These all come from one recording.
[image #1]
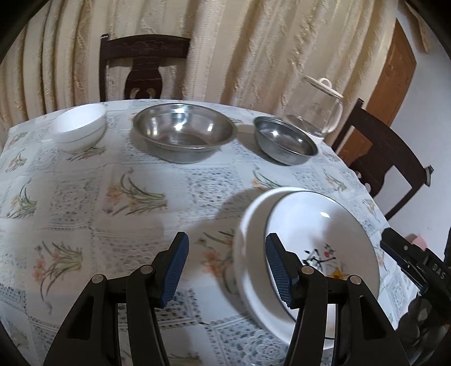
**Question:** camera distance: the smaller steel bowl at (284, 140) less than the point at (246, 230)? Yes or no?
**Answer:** No

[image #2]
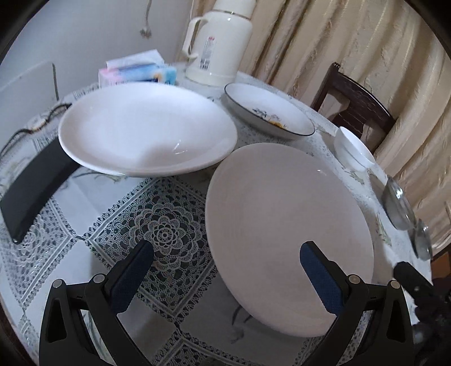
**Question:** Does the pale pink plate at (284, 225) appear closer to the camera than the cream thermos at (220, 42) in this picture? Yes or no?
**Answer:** Yes

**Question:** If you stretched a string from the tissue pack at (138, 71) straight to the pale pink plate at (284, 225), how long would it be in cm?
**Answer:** Roughly 31 cm

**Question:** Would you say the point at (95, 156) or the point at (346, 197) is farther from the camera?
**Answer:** The point at (346, 197)

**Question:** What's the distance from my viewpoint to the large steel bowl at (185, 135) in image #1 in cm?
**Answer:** Roughly 29 cm

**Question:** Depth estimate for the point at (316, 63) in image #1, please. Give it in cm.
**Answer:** Roughly 61 cm

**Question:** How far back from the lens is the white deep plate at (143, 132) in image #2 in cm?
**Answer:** Roughly 19 cm

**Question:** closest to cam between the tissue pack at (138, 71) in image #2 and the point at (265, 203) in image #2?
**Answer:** The point at (265, 203) in image #2

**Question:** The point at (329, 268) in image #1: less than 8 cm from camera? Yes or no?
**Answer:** No

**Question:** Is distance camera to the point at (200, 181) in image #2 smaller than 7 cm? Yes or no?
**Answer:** No

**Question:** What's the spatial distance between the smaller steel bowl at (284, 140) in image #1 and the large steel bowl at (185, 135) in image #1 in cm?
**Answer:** Roughly 21 cm

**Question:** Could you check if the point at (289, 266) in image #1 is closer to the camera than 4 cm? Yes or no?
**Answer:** No

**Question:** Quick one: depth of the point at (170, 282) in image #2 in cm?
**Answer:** Roughly 11 cm

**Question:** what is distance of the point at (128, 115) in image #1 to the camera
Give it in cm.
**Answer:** Roughly 32 cm

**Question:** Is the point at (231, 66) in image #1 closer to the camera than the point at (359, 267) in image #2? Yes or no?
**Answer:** No

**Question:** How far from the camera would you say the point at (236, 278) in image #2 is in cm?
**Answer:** Roughly 10 cm

